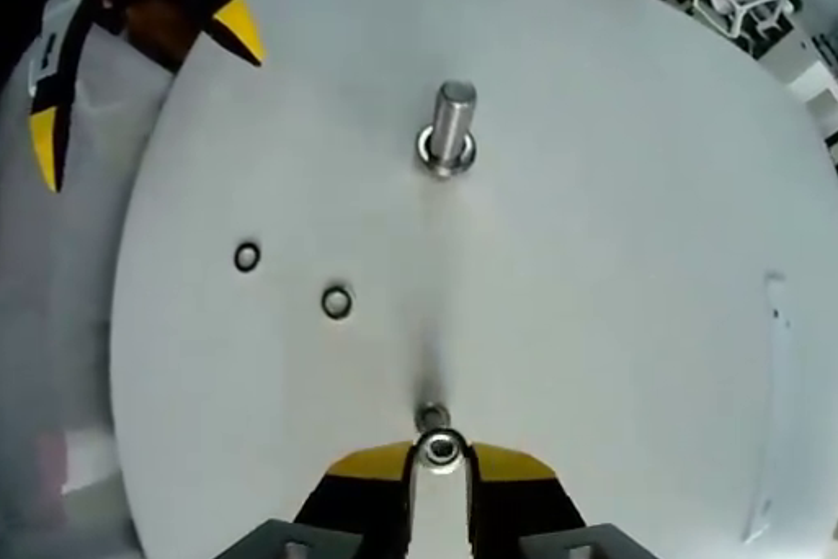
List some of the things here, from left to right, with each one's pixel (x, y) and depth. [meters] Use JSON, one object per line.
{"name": "silver metal cylinder", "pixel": [432, 415], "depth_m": 0.179}
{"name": "silver metal cylinder", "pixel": [454, 107], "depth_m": 0.143}

